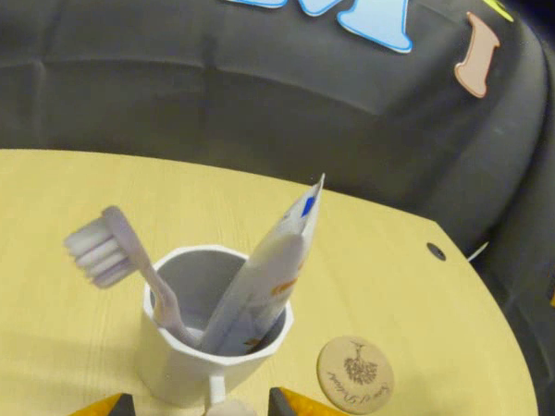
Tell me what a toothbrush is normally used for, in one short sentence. It is used for cleaning teeth.
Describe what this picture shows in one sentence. A white cup holding a toothbrush and a tube stands on a pale wooden table next to a round tan disc, with a black surface bearing colourful letters behind it and gripper tips at the bottom edge.
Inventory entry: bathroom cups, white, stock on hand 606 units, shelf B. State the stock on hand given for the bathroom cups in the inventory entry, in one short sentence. The stock on hand is 606 units.
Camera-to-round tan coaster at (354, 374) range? 23.6 cm
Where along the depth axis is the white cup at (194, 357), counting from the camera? 10.8 cm
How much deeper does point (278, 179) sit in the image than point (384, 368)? 30.0 cm
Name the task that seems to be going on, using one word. Grasping
